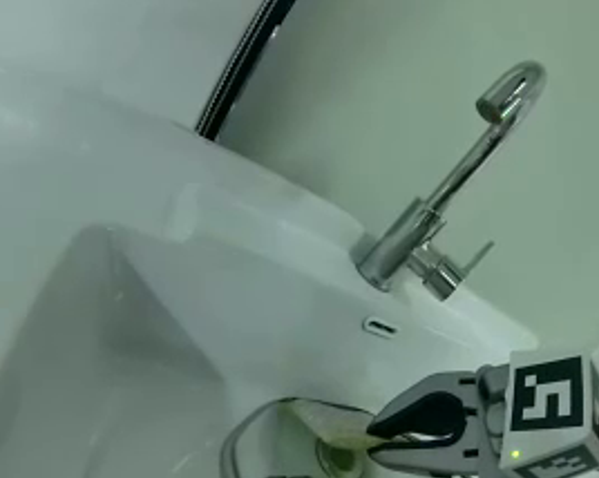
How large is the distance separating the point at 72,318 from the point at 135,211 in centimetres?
10.5

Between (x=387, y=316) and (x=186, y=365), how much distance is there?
22.0 centimetres

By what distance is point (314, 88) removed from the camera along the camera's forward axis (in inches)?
18.68

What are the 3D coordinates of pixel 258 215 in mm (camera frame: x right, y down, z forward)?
(-42, -25, 351)

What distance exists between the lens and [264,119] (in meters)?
0.479

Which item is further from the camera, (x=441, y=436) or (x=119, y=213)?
(x=441, y=436)

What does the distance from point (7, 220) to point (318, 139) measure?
41.6 centimetres

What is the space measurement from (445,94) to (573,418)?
487 mm

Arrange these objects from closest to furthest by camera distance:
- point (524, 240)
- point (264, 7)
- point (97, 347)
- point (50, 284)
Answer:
point (50, 284), point (97, 347), point (264, 7), point (524, 240)

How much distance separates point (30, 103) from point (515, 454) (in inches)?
18.75

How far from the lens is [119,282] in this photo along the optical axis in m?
0.238

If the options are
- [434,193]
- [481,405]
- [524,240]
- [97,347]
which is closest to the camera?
[97,347]

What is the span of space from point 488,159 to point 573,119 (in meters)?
0.442

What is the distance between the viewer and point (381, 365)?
377 millimetres

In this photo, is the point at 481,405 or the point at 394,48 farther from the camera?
the point at 394,48

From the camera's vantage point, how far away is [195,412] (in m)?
0.260

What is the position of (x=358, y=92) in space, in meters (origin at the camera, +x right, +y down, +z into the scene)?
(0.085, -0.214, 0.487)

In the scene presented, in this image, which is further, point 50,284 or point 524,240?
point 524,240

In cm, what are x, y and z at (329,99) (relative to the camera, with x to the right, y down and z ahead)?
(4.3, -20.1, 48.4)

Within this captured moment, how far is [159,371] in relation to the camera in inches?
10.46

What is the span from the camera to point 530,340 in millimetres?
633

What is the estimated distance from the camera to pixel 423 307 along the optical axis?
1.416ft

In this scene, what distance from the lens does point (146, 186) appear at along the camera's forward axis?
0.290m
